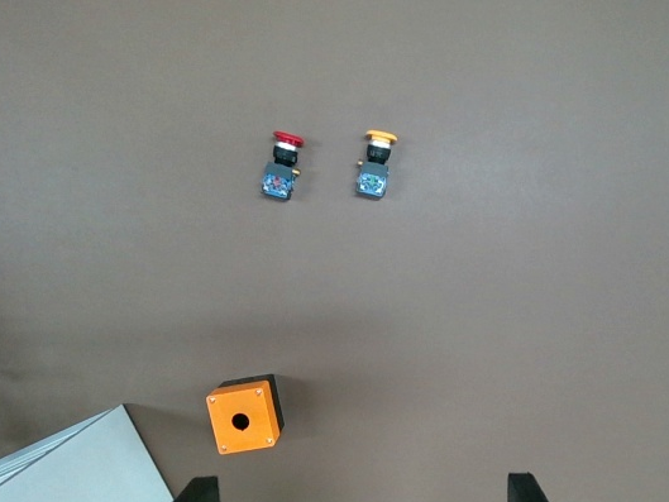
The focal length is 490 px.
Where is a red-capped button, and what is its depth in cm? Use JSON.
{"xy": [285, 138], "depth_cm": 59.0}
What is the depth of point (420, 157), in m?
0.623
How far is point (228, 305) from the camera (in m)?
0.645
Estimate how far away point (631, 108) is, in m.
0.619
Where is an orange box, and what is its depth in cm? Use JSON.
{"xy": [243, 407], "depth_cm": 60.1}
